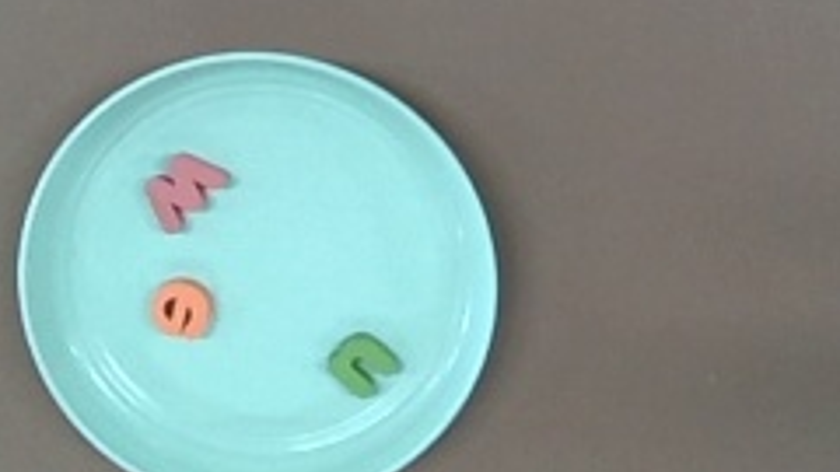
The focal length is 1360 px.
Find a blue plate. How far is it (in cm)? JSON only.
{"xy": [341, 229], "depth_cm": 57.7}
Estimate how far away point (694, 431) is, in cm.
59.4
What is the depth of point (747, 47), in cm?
56.4
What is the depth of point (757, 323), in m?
0.585
